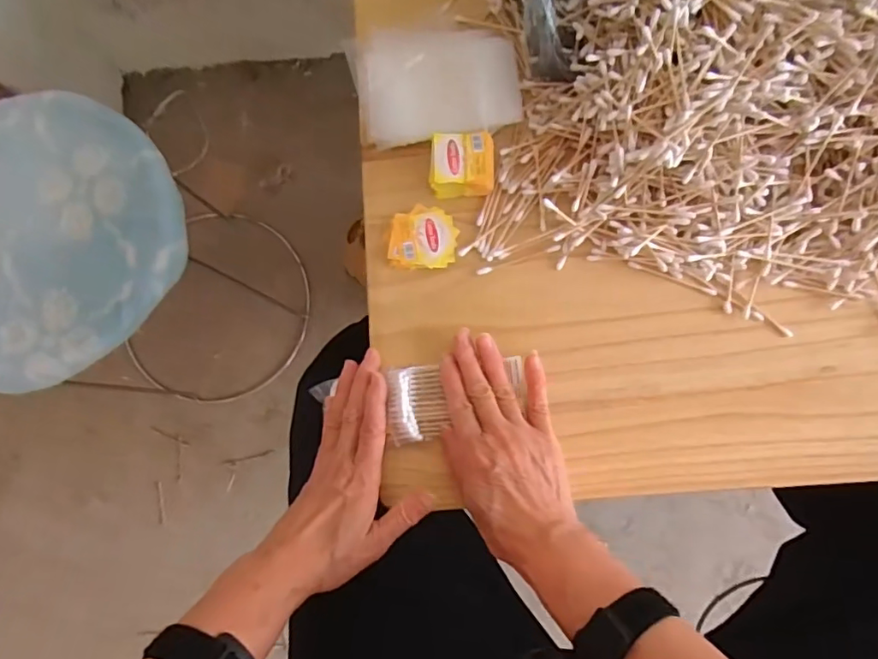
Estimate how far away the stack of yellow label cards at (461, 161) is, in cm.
43.3
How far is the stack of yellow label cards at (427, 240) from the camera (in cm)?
44.0
